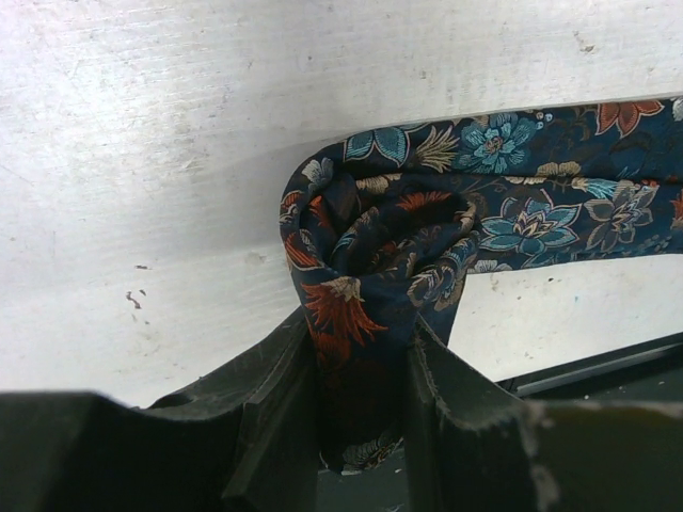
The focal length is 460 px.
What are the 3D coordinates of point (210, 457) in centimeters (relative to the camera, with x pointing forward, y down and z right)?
(5.1, 2.2, -1.4)

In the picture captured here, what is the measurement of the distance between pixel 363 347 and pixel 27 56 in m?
0.12

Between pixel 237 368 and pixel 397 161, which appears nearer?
pixel 237 368

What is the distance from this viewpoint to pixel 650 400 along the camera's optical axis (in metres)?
0.30

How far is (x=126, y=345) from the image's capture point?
0.633 feet

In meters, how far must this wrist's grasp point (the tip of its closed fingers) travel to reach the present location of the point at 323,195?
0.04

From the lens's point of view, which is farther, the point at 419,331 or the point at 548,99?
the point at 548,99

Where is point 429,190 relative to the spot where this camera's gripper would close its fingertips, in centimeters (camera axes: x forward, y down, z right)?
(1.7, -4.3, 2.6)

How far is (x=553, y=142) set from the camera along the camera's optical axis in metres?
0.17

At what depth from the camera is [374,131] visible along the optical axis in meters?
0.16

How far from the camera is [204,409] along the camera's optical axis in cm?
6.7

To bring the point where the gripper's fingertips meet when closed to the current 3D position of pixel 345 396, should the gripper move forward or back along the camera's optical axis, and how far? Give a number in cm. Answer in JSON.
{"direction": "back", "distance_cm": 3.3}

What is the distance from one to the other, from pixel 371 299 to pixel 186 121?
0.09 meters

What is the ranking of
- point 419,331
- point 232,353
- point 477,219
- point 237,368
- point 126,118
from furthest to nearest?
point 232,353 > point 477,219 > point 126,118 > point 419,331 > point 237,368

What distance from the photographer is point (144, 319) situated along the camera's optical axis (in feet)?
0.61

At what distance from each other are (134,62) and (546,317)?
0.685ft

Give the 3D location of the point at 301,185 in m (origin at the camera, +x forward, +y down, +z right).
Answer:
(0.146, -0.022, -0.012)

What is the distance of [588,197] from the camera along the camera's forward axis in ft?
0.57

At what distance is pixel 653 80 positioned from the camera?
0.17m

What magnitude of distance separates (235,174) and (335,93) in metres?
0.04

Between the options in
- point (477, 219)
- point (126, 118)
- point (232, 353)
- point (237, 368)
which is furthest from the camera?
point (232, 353)

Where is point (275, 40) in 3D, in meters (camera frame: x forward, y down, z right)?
(0.138, -0.063, -0.019)

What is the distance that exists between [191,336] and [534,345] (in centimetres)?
17.3

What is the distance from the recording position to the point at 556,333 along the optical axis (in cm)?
24.0

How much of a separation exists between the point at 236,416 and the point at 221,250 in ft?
0.40

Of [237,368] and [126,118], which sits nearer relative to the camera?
[237,368]

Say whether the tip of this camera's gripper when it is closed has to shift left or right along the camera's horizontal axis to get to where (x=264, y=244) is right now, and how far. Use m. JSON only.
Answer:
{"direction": "left", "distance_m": 0.035}
